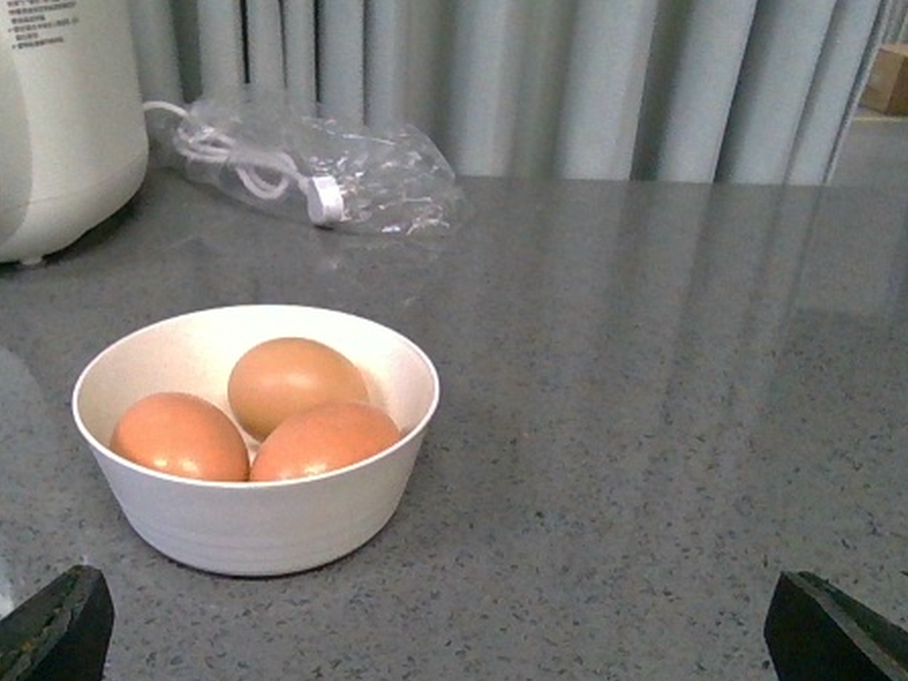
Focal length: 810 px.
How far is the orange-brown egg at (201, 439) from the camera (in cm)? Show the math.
Physical span ≈ 4.2 cm
Edges: (121, 419), (247, 451)
Span in pixels = √((247 − 121)² + (451 − 419)²) = 130 px
Depth = focal length × physical span ÷ span in pixels = 810 × 4.2 ÷ 130 = 26.2 cm
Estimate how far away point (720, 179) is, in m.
0.697
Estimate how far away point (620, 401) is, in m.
0.353
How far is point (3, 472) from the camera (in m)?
0.299
